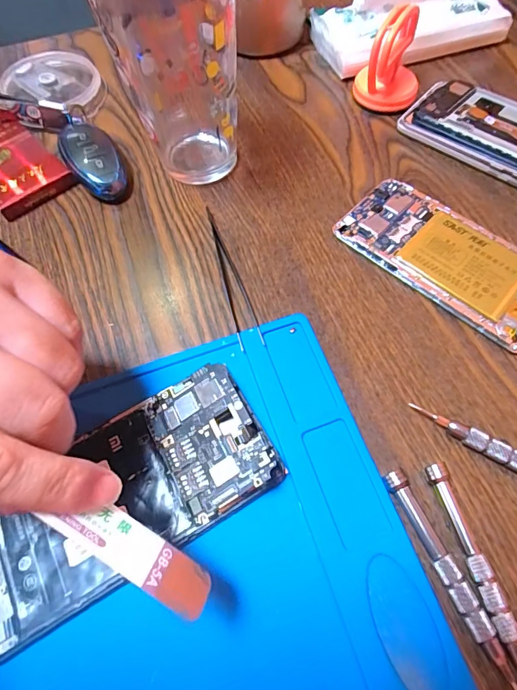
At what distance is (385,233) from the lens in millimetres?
275

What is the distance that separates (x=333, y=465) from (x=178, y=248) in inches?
6.88

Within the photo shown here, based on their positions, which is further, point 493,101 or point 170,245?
point 493,101

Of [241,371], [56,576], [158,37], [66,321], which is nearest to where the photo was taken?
[66,321]

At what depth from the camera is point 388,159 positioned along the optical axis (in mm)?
318

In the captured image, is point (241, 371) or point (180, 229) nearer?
point (241, 371)

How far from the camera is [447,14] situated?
0.354 m

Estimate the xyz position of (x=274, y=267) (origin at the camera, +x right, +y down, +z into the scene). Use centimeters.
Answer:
(1.2, -5.3, 27.9)

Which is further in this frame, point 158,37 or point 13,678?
point 158,37

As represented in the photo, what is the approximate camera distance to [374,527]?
8.04 inches

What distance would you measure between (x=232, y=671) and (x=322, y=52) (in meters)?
0.457

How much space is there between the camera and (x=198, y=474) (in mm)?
213

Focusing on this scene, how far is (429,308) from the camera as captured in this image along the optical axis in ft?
0.839

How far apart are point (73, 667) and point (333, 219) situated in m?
0.280

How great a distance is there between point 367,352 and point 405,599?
0.402 feet

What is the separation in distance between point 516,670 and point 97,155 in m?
0.376

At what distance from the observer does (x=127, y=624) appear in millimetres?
198

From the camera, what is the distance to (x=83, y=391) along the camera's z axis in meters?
0.247

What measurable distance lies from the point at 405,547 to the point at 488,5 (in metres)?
0.462

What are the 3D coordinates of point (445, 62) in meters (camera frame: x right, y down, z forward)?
(0.179, -0.270, 0.375)

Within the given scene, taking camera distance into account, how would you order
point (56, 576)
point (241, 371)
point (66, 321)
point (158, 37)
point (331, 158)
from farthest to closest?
point (331, 158)
point (158, 37)
point (241, 371)
point (56, 576)
point (66, 321)

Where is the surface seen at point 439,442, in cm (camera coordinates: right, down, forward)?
(9.7, 5.1, 22.1)

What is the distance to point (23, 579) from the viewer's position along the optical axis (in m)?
0.205
